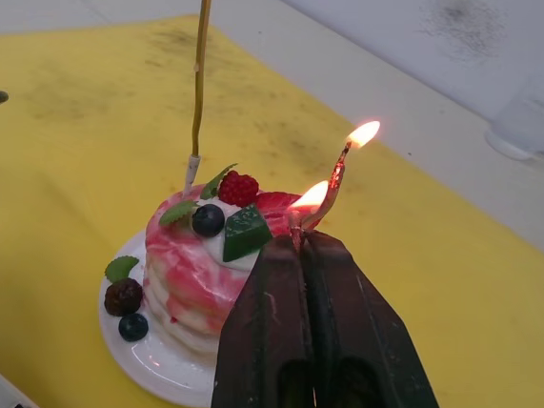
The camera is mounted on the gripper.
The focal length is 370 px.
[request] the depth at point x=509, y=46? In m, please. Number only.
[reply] 0.534
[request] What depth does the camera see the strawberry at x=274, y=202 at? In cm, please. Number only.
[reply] 17.7
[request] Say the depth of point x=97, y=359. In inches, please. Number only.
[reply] 7.2
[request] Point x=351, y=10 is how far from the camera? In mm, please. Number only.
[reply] 670
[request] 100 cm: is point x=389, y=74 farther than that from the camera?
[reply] no
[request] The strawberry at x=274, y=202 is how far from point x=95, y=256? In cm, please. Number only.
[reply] 12.2
